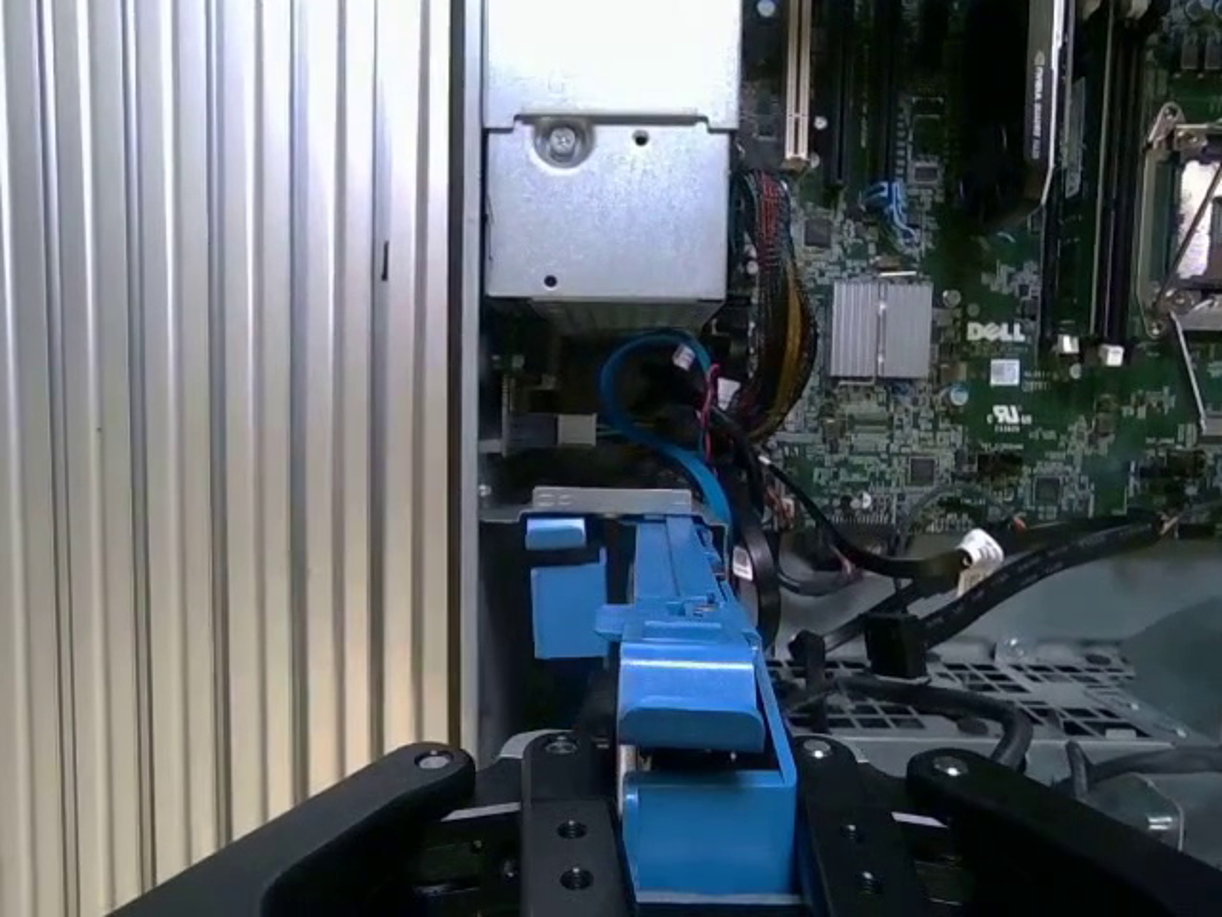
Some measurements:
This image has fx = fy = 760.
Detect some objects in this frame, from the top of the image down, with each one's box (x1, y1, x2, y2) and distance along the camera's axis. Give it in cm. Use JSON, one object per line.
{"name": "corrugated metal panel", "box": [0, 0, 451, 917], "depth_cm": 36.4}
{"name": "green motherboard", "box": [773, 10, 1222, 525], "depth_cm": 34.1}
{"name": "blue cable", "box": [861, 181, 918, 246], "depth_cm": 32.1}
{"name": "blue cable", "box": [600, 331, 731, 523], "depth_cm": 25.4}
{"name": "black cable", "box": [710, 405, 766, 512], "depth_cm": 26.6}
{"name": "black cable", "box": [892, 481, 1016, 554], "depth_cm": 34.4}
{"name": "black cable", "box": [726, 483, 781, 650], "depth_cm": 25.0}
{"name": "black cable", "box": [922, 522, 1163, 650], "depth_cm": 19.7}
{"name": "black cable", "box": [779, 565, 861, 598], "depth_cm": 34.5}
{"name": "black cable", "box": [823, 613, 865, 651], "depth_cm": 33.7}
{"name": "black cable", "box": [789, 630, 829, 732], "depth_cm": 29.3}
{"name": "black cable", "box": [1054, 743, 1222, 799], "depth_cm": 23.5}

